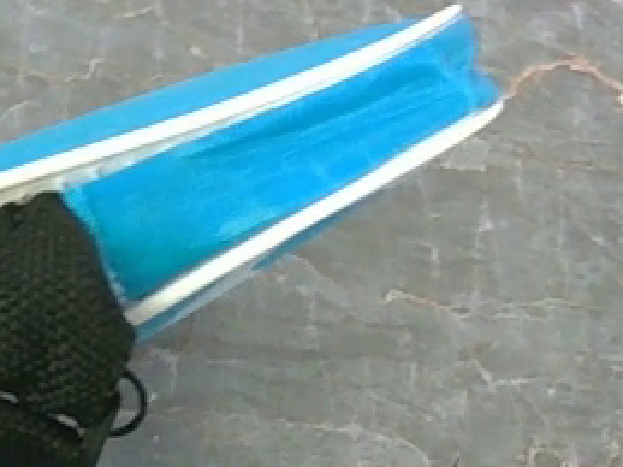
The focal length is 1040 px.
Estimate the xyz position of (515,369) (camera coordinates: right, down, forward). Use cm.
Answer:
(7.8, 5.3, 41.2)

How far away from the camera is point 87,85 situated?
0.39m

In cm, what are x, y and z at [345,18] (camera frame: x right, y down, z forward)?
(1.2, -8.5, 43.7)

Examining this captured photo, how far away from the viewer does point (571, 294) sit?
43.1 cm

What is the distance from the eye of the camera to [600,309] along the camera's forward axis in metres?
0.43

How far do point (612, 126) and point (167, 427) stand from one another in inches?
9.11

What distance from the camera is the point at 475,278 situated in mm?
419

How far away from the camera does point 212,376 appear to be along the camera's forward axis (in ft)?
1.22

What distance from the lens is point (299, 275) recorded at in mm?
395

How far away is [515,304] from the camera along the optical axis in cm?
42.1

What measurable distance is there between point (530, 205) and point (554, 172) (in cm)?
2.0

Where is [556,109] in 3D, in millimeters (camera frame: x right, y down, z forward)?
(100, -50, 457)

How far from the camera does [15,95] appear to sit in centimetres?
38.2

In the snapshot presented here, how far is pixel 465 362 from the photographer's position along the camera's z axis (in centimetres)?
40.6
